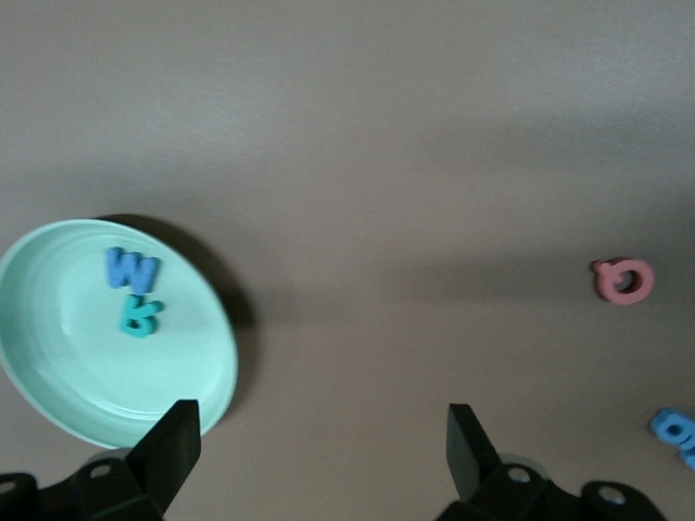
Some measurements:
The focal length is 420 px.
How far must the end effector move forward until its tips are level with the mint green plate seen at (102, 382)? About 18.9 cm.
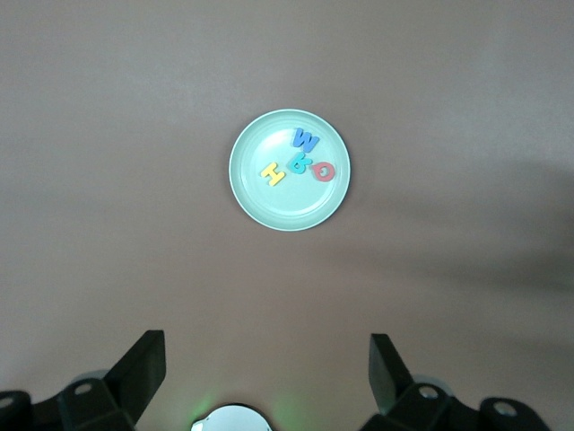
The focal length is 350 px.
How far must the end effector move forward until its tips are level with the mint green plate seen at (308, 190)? About 43.9 cm.
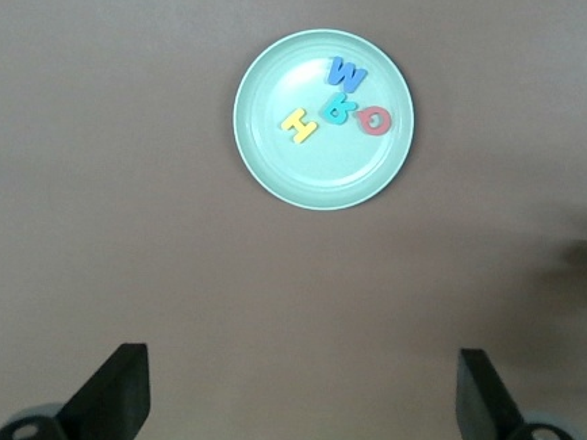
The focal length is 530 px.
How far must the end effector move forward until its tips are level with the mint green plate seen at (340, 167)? About 44.7 cm.
